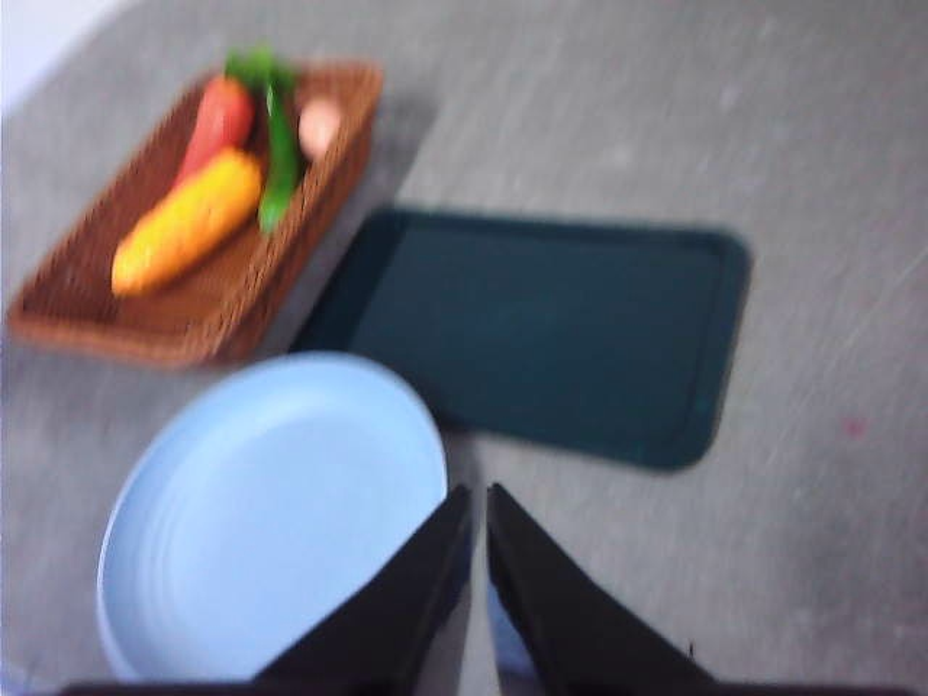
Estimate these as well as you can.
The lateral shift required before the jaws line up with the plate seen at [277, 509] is 11.2 cm to the left.
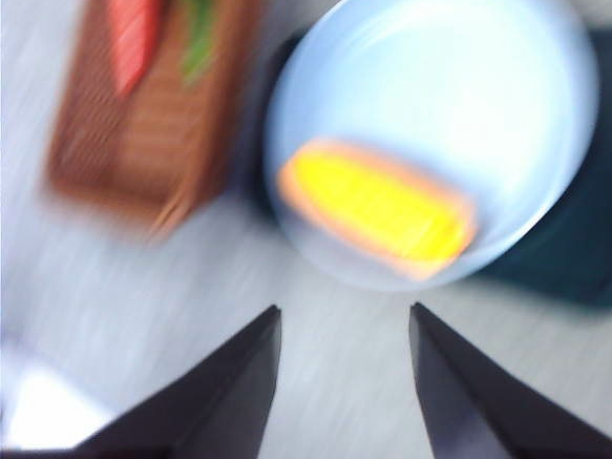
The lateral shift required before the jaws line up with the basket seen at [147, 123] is 18.3 cm to the left.
